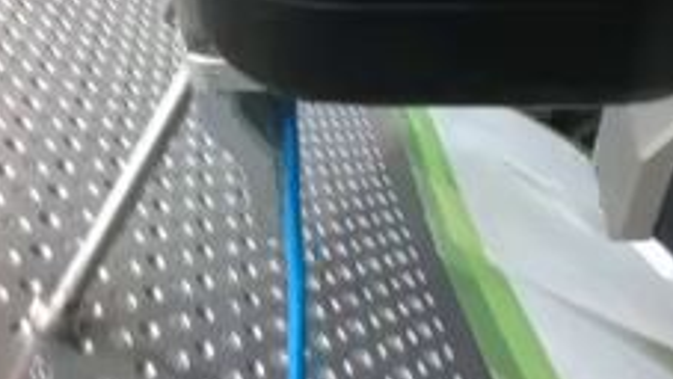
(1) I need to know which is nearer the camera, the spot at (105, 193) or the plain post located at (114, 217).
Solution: the plain post located at (114, 217)
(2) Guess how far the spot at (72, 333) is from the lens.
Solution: 28.5 cm
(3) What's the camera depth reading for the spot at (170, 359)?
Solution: 30.2 cm
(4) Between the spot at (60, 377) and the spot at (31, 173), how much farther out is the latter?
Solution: 7.7 cm
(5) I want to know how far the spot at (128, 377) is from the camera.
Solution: 28.2 cm
